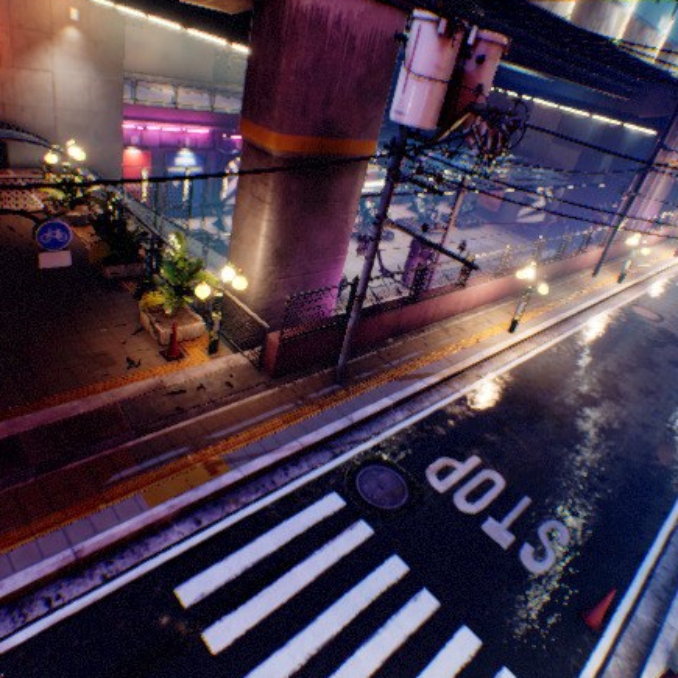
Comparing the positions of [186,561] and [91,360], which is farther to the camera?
[91,360]

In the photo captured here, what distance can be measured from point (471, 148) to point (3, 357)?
9656 millimetres

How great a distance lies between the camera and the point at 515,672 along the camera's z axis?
7473 mm

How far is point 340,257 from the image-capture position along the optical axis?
44.3 feet

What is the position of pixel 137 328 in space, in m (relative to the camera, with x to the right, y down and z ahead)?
(-4.70, -0.30, 11.87)

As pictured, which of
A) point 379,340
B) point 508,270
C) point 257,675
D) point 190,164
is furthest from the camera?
point 190,164

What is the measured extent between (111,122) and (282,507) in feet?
73.5

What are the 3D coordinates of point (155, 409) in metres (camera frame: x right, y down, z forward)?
(-3.54, 1.32, 9.87)

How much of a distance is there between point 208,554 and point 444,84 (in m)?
8.19

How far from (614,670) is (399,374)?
7.05 m

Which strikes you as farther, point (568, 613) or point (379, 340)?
point (379, 340)

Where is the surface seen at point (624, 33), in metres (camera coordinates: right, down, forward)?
(11.68, -12.52, 19.26)

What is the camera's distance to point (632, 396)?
587 inches

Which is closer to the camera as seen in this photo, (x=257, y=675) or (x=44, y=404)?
(x=257, y=675)

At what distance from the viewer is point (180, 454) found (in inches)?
364

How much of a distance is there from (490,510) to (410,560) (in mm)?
2219

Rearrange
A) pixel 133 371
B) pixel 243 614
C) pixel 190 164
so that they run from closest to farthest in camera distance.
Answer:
pixel 243 614 < pixel 133 371 < pixel 190 164

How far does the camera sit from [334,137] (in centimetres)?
1102

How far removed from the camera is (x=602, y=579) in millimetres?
9150

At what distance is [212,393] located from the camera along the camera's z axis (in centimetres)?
1062

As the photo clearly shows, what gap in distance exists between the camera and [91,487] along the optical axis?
27.3 ft

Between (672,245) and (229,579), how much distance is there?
36.7 meters

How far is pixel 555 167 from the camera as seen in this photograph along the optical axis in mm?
45494
